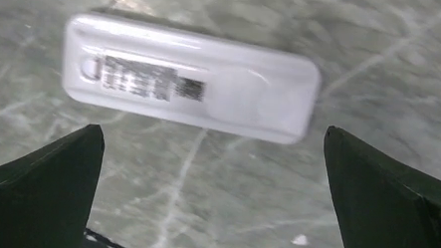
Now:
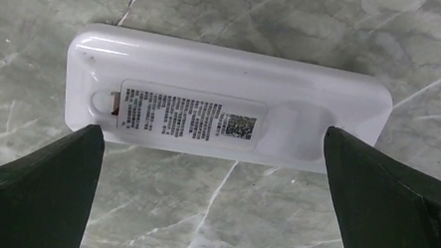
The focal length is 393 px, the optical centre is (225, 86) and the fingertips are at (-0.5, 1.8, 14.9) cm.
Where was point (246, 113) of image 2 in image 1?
[196, 77]
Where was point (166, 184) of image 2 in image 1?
[146, 154]
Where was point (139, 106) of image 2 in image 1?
[116, 70]
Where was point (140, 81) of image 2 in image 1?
[116, 50]
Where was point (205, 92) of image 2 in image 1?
[164, 59]
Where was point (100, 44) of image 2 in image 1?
[88, 22]
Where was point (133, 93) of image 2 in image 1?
[111, 59]
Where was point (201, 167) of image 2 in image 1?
[174, 139]
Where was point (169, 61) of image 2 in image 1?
[138, 35]
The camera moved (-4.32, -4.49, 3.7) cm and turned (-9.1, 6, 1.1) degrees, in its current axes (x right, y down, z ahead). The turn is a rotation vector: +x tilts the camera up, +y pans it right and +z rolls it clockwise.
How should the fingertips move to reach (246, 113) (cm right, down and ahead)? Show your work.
In image 1: (196, 77)
Lens distortion: small
Corrected for the turn = (196, 77) rotated by (9.1, -6, -1.1) degrees = (152, 14)
Parallax in y = 14 − 113 = -99 px
Pixels from centre = 14 − 86 = -72 px
Depth = (focal length × move down − pixels from centre × move ahead) / parallax = (393 × (-4.49) − (-72) × 3.7) / (-99) = (-1764.57 − (-266.4)) / (-99) = -1498.17 / (-99) = 15.1 cm
Right of the camera = (x − centre x) × depth / focal length = (246 − 225) × 15.1 / 393 = 0.8 cm
Down from the camera = (y − centre y) × depth / focal length = (113 − 86) × 15.1 / 393 = 1.0 cm
From the fingertips = (right, down, depth) − fingertips = (0.8, 1.0, 15.1) − (-0.5, 1.8, 14.9) = (1.3, -0.8, 0.2) cm
Between the fingers? maybe
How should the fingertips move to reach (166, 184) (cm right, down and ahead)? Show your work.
In image 1: (146, 154)
Lens distortion: small
Corrected for the turn = (146, 154) rotated by (9.1, -6, -1.1) degrees = (104, 94)
Parallax in y = 94 − 184 = -90 px
Pixels from centre = 94 − 86 = 8 px
Depth = (focal length × move down − pixels from centre × move ahead) / parallax = (393 × (-4.49) − 8 × 3.7) / (-90) = (-1764.57 − 29.6) / (-90) = -1794.17 / (-90) = 19.9 cm
Right of the camera = (x − centre x) × depth / focal length = (166 − 225) × 19.9 / 393 = -3.0 cm
Down from the camera = (y − centre y) × depth / focal length = (184 − 86) × 19.9 / 393 = 5.0 cm
From the fingertips = (right, down, depth) − fingertips = (-3.0, 5.0, 19.9) − (-0.5, 1.8, 14.9) = (-2.5, 3.2, 5.0) cm
Between the fingers? no
